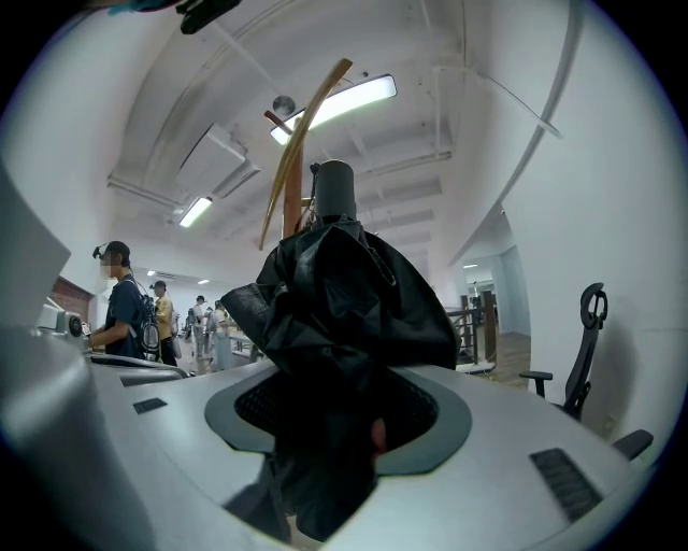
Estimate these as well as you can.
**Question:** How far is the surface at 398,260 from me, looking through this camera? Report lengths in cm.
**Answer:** Its depth is about 10.1 cm.

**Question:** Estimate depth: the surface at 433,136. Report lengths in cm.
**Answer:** Somewhere near 174.0 cm.

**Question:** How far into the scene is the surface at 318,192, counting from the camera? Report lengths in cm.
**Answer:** Its depth is about 11.4 cm.

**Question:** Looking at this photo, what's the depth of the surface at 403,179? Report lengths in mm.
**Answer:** Somewhere near 2771 mm.

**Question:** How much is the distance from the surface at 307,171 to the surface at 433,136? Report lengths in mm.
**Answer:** Just about 2007 mm.

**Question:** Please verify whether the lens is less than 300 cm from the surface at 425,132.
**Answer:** yep

